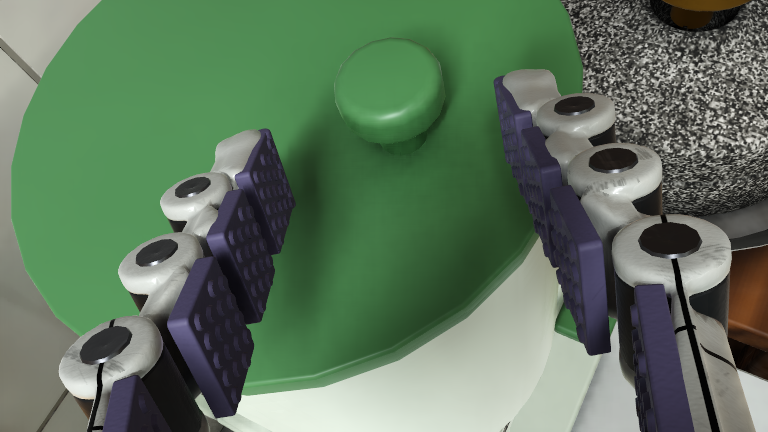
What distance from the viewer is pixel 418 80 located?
0.186m

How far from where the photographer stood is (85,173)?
9.21 inches

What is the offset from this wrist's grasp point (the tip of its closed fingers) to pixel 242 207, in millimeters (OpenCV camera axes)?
(-30, 7, -15)

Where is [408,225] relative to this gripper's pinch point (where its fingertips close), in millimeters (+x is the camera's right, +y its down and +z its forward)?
(6, 11, 50)

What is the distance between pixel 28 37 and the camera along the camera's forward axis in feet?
1.178

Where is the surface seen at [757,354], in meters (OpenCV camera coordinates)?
(0.408, 0.151, 0.728)

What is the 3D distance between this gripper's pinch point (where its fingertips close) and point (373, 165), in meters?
0.063

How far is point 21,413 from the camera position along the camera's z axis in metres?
0.447

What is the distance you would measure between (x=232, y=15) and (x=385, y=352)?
0.148 metres

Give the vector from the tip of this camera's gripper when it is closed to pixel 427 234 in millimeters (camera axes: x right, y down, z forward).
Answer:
(12, 14, 47)

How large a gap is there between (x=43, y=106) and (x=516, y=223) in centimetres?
18.4

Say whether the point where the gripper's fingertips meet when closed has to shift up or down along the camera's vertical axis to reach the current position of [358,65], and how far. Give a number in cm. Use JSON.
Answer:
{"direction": "up", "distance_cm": 3.5}

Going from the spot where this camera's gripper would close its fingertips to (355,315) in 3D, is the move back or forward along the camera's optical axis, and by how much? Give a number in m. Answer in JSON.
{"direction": "forward", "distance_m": 0.040}

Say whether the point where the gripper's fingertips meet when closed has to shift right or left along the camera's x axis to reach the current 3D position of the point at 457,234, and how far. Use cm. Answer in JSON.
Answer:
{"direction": "right", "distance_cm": 2.0}

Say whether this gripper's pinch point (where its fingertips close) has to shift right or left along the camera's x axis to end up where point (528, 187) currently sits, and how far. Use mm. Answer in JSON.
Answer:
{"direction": "right", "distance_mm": 27}

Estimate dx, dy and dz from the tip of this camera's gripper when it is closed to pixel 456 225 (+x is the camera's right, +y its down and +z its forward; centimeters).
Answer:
(2.0, 1.1, 4.7)

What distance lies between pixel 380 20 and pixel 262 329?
11.8 cm

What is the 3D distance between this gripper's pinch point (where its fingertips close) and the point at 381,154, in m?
0.064

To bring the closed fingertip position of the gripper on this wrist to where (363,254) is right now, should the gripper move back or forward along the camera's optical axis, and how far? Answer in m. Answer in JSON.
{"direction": "forward", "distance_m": 0.048}

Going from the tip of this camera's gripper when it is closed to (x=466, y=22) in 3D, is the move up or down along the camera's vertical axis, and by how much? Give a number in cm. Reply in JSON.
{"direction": "up", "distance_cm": 5.9}
